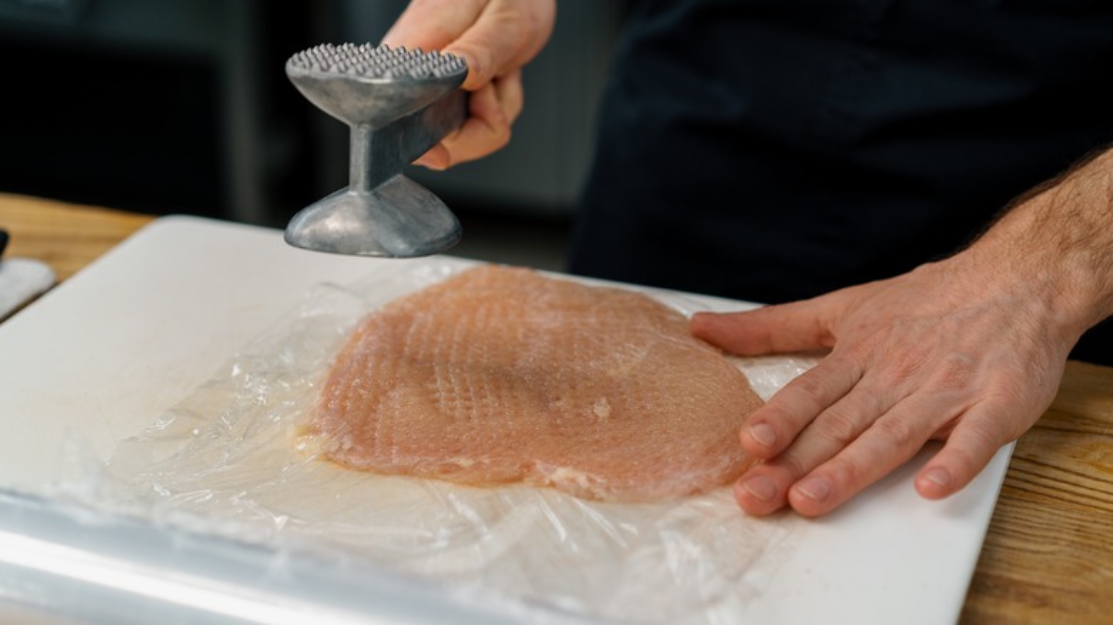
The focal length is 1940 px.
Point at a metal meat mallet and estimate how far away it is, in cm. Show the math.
Position in the image: (380, 146)
Edges: (377, 254), (385, 46)
Span in the image = √((385 - 377)² + (254 - 46)²) = 208 px
Real span ≈ 9.6 cm
Depth = focal length · real span / span in the image = 1940 · 9.6 / 208 = 89.5 cm
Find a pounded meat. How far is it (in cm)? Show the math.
Position in the image: (535, 390)
Edges: (330, 373), (754, 407)
Span in the image = √((754 - 330)² + (407 - 373)²) = 425 px
Real span ≈ 21.4 cm
Depth = focal length · real span / span in the image = 1940 · 21.4 / 425 = 97.7 cm
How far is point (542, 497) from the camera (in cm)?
90.1
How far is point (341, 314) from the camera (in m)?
1.066
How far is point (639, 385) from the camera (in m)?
0.991
